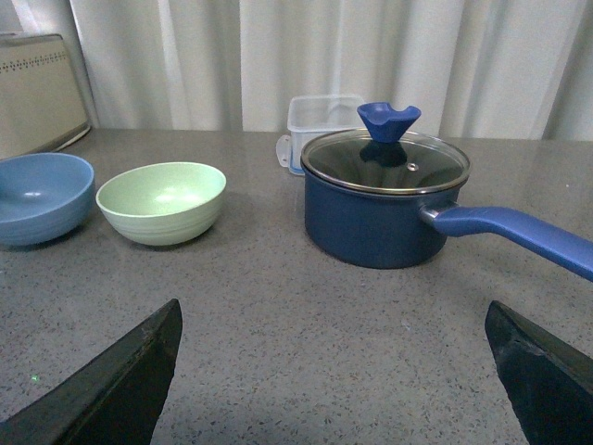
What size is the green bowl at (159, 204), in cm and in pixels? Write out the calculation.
Actual size ~ 12.0 cm
Edges: (97, 203), (221, 203)
Size in pixels = 221 - 97 = 124 px
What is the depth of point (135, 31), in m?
0.666
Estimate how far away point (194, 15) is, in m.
0.632
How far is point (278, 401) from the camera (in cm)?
23.6
